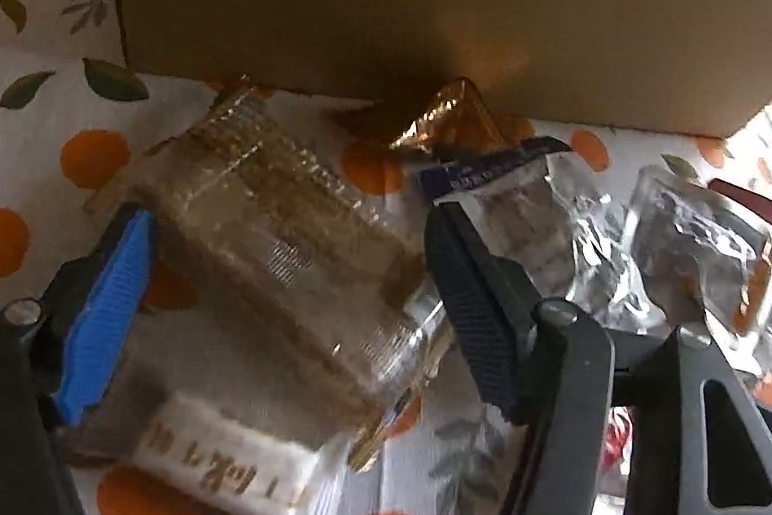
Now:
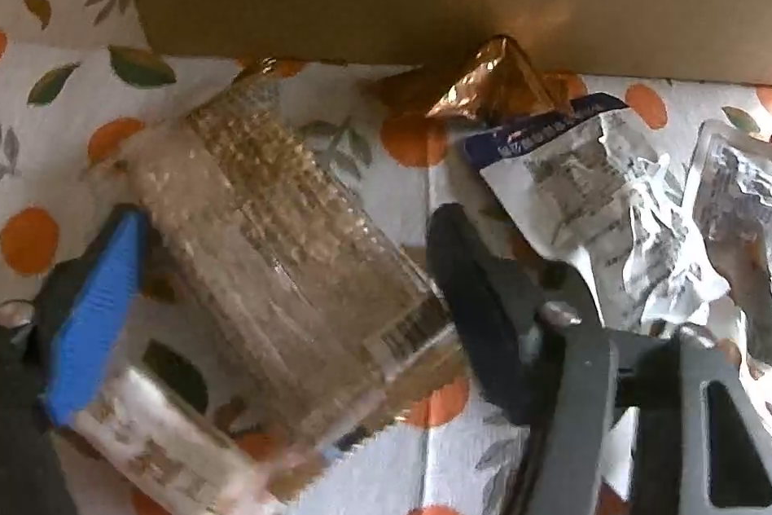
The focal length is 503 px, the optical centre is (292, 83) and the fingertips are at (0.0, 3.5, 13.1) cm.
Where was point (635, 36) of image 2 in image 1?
[584, 85]
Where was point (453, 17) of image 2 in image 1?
[415, 58]
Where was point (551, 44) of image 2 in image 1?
[505, 89]
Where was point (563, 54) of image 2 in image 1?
[515, 98]
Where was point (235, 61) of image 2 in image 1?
[206, 84]
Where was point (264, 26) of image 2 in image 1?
[239, 51]
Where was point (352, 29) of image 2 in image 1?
[320, 62]
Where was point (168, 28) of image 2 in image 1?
[147, 45]
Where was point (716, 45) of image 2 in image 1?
[660, 97]
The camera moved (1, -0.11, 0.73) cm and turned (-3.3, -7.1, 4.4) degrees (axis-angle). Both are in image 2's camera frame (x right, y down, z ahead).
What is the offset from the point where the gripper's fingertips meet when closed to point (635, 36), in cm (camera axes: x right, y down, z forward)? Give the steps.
Match in image 1: (584, 85)
Lens distortion: too large to triangulate
Depth by eye ≈ 13.9 cm
Right of the camera ≈ 11.5 cm
Down from the camera ≈ -1.6 cm
Offset = (right, down, depth) − fingertips = (11.5, -1.6, 13.9) − (0.0, 3.5, 13.1) = (11.5, -5.1, 0.8) cm
Between the fingers? no
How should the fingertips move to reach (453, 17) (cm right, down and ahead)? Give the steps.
Match in image 1: (415, 58)
Lens distortion: too large to triangulate
Depth by eye ≈ 13.7 cm
Right of the camera ≈ 4.6 cm
Down from the camera ≈ -1.9 cm
Offset = (right, down, depth) − fingertips = (4.6, -1.9, 13.7) − (0.0, 3.5, 13.1) = (4.6, -5.4, 0.6) cm
Between the fingers? no
